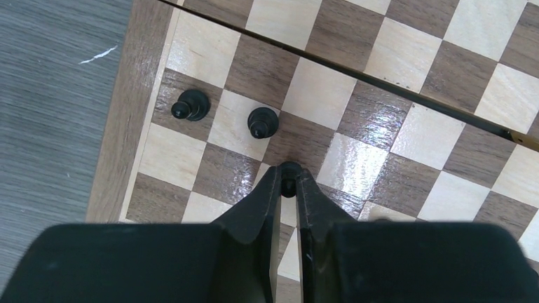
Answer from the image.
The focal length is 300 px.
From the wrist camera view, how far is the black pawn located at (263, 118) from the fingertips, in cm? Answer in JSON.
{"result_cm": 3.0}
